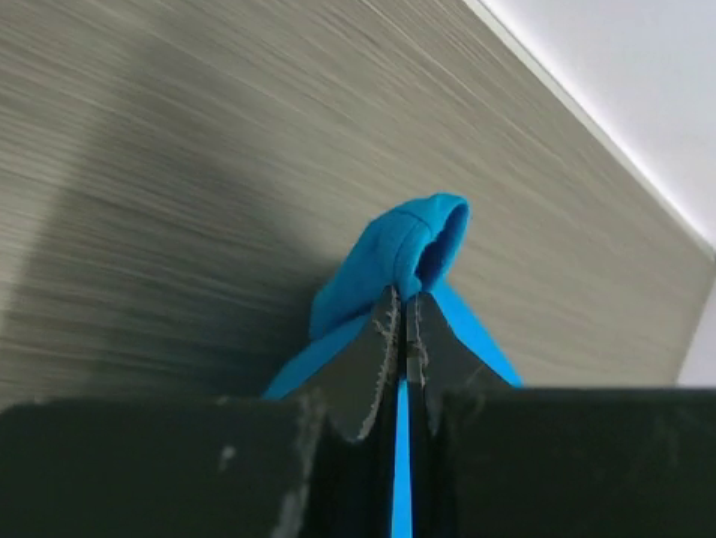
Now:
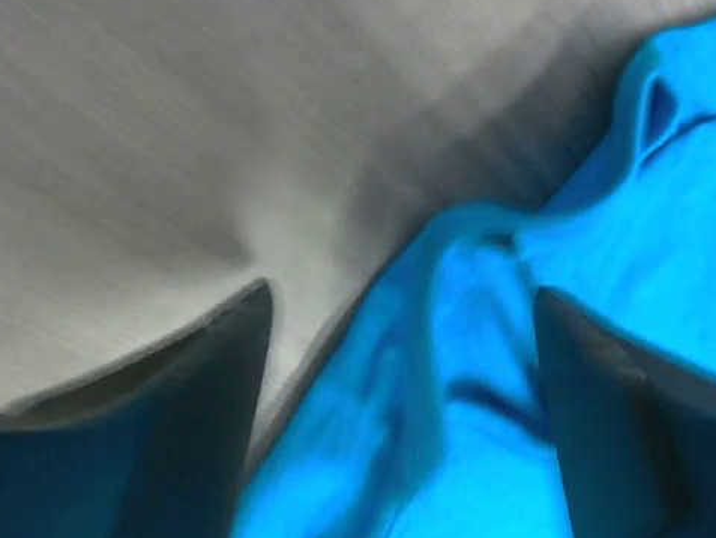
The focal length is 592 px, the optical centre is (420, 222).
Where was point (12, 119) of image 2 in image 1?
out of view
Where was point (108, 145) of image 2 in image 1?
out of view
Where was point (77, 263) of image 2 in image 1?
out of view
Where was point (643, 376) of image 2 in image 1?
on the gripper
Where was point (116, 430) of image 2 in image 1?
on the gripper
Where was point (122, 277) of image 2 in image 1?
out of view
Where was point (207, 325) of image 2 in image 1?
on the gripper
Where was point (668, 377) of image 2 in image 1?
on the gripper
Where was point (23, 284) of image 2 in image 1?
out of view
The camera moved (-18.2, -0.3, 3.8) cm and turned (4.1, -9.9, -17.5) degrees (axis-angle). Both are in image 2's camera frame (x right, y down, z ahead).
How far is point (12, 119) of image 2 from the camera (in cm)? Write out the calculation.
Match in image 1: out of view, so can't triangulate
Depth by eye ≈ 12.0 cm
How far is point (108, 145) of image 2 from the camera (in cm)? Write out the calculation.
Match in image 1: out of view, so can't triangulate
Depth by eye ≈ 13.1 cm
